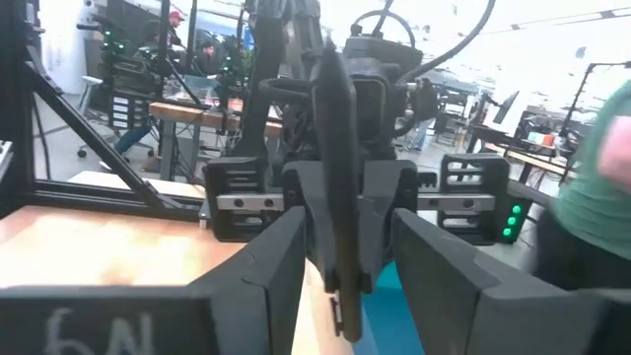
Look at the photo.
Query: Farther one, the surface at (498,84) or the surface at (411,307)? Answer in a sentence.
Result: The surface at (498,84) is further.
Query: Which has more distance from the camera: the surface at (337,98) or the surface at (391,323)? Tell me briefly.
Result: The surface at (391,323), by depth.
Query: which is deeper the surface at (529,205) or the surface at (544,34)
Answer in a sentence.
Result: The surface at (544,34) is the farther one.
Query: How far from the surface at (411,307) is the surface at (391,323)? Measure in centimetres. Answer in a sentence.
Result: I'd say 40 cm.
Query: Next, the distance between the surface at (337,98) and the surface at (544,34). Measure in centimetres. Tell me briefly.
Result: ~531 cm
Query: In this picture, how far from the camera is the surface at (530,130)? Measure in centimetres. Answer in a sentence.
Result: The camera is 342 cm from the surface at (530,130).
